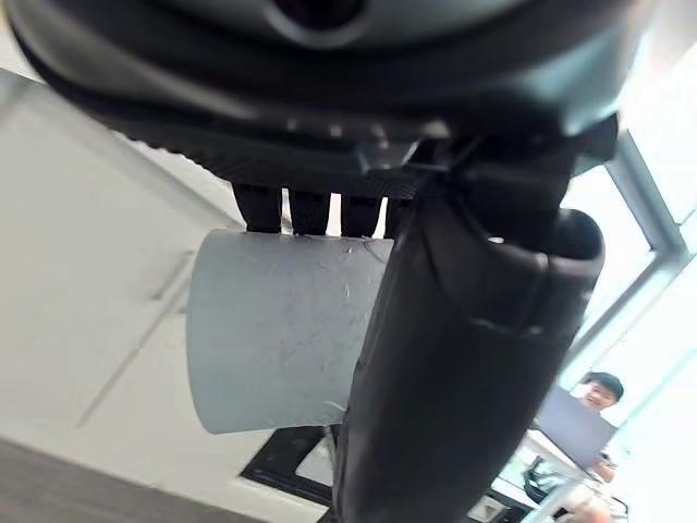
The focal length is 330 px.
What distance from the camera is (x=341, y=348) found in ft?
0.320

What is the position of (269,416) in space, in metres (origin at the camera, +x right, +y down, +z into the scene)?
(-0.028, 0.042, 0.097)

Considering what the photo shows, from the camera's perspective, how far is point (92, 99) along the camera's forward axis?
1.93 inches

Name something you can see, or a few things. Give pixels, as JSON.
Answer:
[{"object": "cup", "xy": [277, 327]}]

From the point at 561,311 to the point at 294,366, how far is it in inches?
2.78

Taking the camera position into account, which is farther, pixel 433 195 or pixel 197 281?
pixel 197 281

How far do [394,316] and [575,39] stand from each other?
5.0 centimetres

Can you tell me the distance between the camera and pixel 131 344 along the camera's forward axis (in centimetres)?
80.5

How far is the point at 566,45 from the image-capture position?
0.142 ft

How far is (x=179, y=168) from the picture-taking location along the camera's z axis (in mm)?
687

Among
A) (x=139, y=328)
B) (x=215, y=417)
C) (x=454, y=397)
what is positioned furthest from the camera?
(x=139, y=328)

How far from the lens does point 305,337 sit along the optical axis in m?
0.098

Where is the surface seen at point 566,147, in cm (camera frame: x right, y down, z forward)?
(3.4, -2.1, 5.4)

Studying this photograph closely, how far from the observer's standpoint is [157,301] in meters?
0.777

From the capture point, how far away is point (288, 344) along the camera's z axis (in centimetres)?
9.7

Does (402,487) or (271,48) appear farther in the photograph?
(402,487)

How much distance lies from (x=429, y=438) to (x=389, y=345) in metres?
0.021

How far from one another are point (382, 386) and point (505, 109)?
0.181 feet
